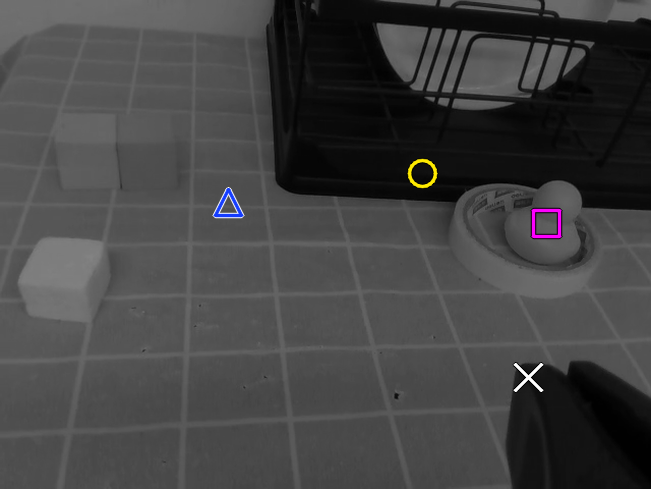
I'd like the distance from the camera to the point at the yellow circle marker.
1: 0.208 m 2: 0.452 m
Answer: 2
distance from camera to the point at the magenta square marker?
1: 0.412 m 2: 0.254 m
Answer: 1
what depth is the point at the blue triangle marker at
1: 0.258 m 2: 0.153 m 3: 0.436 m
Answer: 3
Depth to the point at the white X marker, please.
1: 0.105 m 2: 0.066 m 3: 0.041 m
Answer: 1
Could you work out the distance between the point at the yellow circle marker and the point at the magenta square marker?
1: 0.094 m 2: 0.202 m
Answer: 1
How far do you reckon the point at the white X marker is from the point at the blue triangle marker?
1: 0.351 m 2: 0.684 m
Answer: 1
